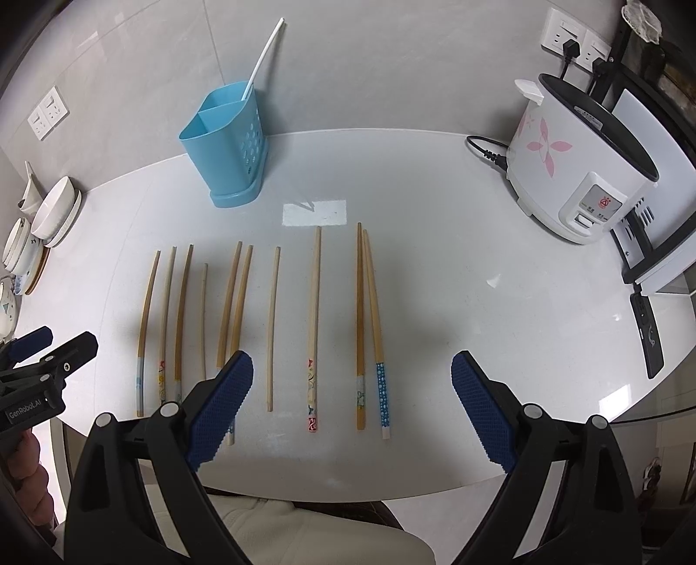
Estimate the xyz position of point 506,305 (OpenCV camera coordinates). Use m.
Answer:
(0.187, 0.025, 0.298)

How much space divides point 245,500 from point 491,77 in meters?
0.69

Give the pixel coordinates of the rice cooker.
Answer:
(583, 164)

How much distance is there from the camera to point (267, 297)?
0.30 meters

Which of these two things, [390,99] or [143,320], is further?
[390,99]

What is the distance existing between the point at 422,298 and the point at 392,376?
9.5 cm

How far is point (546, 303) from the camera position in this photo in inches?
11.74

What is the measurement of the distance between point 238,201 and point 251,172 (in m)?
0.05

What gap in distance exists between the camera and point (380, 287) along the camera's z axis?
306 millimetres

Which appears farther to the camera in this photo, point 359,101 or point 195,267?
point 359,101

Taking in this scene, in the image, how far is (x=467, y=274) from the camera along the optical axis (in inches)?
12.38

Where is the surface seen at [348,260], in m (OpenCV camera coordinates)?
(-0.009, -0.029, 0.320)

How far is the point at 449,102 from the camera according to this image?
37.4 cm

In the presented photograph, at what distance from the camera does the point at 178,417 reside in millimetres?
62

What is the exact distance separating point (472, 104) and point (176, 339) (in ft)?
1.95

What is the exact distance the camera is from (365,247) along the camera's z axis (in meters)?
0.33

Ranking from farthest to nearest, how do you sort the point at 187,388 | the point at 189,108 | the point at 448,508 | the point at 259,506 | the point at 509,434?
the point at 448,508, the point at 189,108, the point at 187,388, the point at 259,506, the point at 509,434

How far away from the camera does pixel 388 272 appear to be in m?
0.31
